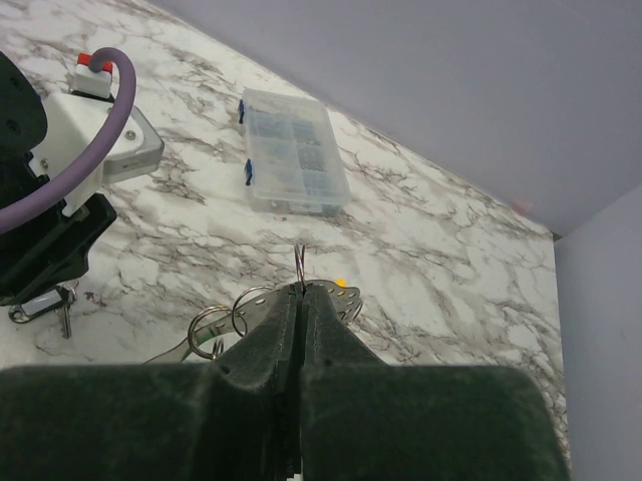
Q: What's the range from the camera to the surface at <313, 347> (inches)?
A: 3.4in
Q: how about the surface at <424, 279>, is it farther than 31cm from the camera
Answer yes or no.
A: yes
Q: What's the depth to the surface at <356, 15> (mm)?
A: 598mm
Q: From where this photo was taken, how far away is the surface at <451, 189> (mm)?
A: 706mm
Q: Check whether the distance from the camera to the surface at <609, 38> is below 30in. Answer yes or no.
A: yes
